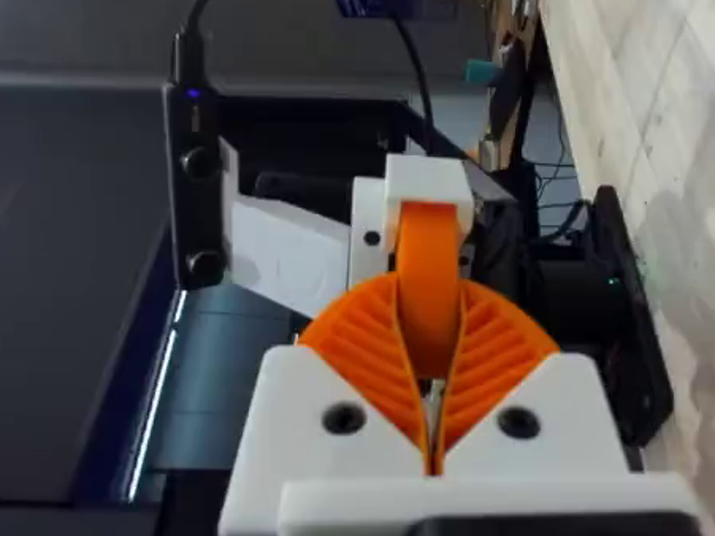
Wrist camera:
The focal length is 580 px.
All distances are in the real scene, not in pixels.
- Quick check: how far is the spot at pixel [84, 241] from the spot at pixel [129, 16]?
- About 104cm
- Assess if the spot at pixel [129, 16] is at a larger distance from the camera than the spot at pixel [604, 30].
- Yes
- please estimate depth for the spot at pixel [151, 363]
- About 280cm
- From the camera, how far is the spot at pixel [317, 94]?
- About 299cm
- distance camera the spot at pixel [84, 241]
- About 276cm
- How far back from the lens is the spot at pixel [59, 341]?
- About 260cm
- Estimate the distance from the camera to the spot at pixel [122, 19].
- About 272cm
